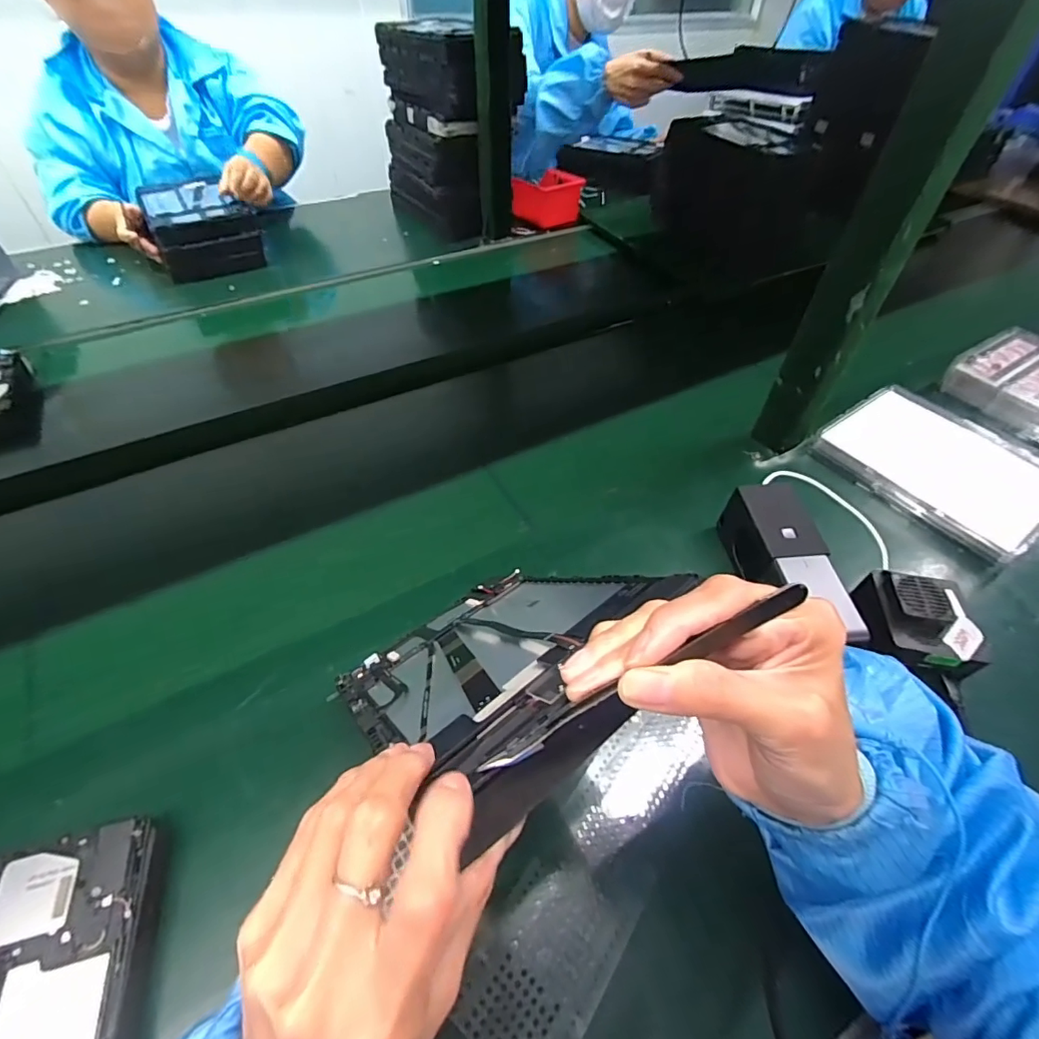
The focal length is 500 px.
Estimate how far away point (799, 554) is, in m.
0.414
